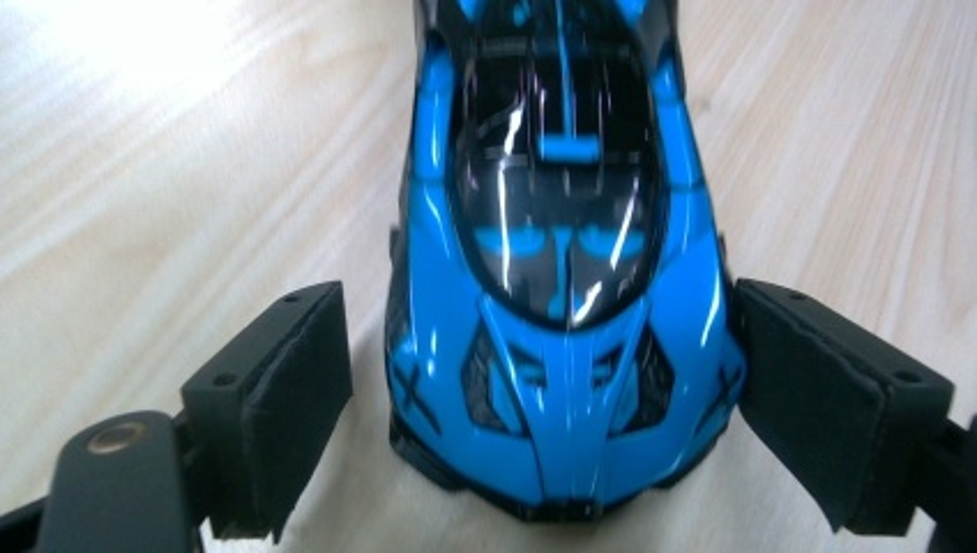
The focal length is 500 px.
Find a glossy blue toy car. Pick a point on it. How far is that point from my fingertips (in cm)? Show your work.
Where the fingertips would meet: at (531, 309), depth ≈ 11.4 cm
Glossy blue toy car: at (565, 355), depth ≈ 9.0 cm
Ahead = object depth − fingertip depth = 9.0 − 11.4 = -2.4 cm
Right of the fingertips ≈ 0.4 cm
Down from the fingertips ≈ 0.7 cm
Distance = √(ahead² + right² + down²) = √((-2.4)² + 0.4² + 0.7²) = 2.5 cm
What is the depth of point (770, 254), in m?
0.127
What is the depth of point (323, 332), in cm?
7.9
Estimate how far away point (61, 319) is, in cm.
11.0
